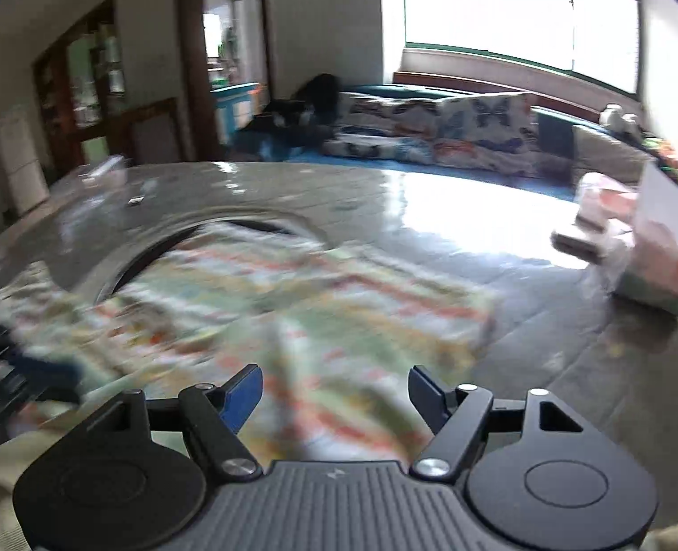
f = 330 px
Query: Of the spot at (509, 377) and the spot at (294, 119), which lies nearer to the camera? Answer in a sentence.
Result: When the spot at (509, 377) and the spot at (294, 119) are compared by distance to the camera, the closer is the spot at (509, 377).
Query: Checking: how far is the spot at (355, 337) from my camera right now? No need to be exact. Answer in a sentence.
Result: Seen from the camera, the spot at (355, 337) lies at a depth of 23 centimeters.
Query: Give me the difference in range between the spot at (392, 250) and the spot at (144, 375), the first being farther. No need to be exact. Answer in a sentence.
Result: Subtracting the depth of the spot at (144, 375) from that of the spot at (392, 250) gives 13 centimeters.
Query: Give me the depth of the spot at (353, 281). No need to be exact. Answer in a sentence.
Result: From where the picture was taken, the spot at (353, 281) is about 29 centimeters away.
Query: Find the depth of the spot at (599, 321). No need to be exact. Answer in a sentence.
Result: The spot at (599, 321) lies at roughly 23 centimeters from the camera.
